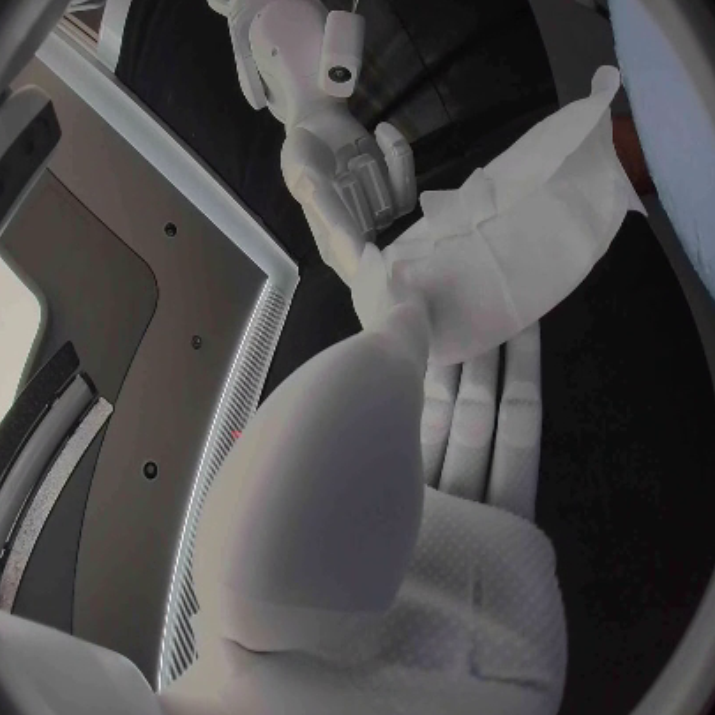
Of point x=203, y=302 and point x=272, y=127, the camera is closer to point x=272, y=127.
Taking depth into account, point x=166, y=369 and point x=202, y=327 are 29 cm apart.
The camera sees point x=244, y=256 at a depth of 141 cm.
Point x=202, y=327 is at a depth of 122 cm.
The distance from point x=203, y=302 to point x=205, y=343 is 19 cm.
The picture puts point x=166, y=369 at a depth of 105 cm.
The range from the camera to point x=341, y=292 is 124 cm.
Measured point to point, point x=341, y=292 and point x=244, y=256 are 72 cm apart.
